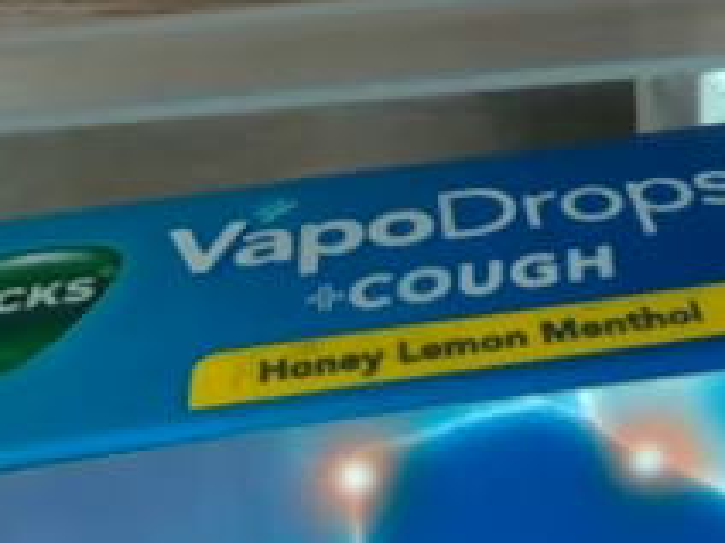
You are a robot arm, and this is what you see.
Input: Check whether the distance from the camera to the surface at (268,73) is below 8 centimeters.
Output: no
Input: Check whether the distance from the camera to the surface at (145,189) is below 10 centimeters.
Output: no
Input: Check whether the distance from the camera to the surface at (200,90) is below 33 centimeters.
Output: yes
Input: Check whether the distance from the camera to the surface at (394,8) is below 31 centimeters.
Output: yes
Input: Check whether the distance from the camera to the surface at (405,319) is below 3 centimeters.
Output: no
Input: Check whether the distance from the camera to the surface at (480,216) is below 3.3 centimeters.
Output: no
